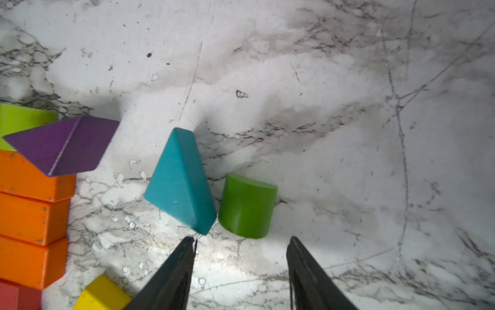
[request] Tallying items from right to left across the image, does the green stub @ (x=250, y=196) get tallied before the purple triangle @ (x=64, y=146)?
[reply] yes
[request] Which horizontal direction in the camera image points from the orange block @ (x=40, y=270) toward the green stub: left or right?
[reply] right
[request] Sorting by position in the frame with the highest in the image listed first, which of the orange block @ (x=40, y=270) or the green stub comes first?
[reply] the green stub
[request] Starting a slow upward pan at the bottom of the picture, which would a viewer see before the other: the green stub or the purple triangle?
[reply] the green stub
